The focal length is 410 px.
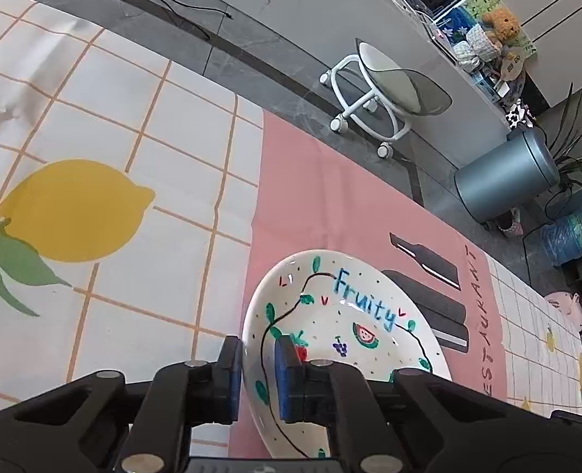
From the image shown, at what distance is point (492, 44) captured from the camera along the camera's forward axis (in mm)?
1190

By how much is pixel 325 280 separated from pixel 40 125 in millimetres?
154

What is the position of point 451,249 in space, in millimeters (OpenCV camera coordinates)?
(144, 11, 344)

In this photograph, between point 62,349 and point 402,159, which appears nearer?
point 62,349

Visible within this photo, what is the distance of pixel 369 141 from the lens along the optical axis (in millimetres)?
1171

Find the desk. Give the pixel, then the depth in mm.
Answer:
[316,191], 250 mm

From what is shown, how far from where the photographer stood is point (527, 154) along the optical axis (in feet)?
4.175

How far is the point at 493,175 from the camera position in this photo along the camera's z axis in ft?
4.508

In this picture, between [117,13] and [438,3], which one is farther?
[438,3]

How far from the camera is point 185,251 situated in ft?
0.575

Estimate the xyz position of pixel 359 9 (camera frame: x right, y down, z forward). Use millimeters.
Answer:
(210, -667, 1056)

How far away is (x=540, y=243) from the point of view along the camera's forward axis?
2.126 meters

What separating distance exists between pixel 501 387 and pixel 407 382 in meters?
0.300

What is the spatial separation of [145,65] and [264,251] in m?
0.124

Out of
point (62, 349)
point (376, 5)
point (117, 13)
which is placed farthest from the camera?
point (376, 5)

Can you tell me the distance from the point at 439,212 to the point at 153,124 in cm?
123.3

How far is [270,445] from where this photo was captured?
140 mm

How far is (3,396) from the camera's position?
0.103 metres
